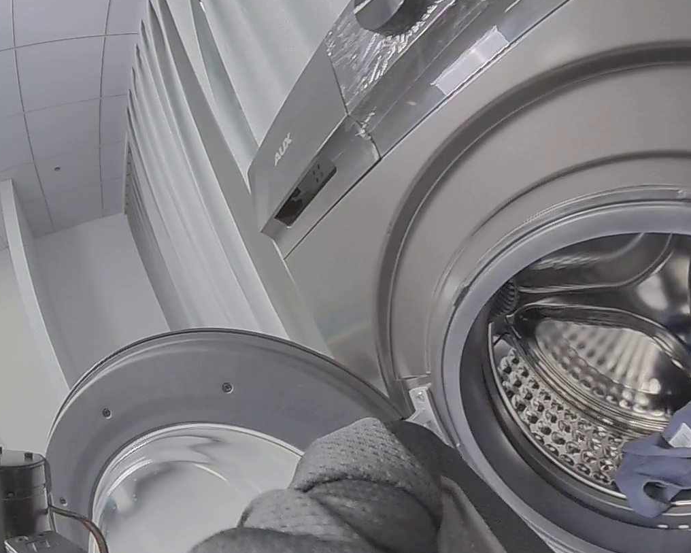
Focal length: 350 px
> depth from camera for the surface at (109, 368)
around 310 millimeters
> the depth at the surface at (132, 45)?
around 2190 millimeters
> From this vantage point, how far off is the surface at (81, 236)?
around 3914 millimeters
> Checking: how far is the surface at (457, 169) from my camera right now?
around 222 millimeters
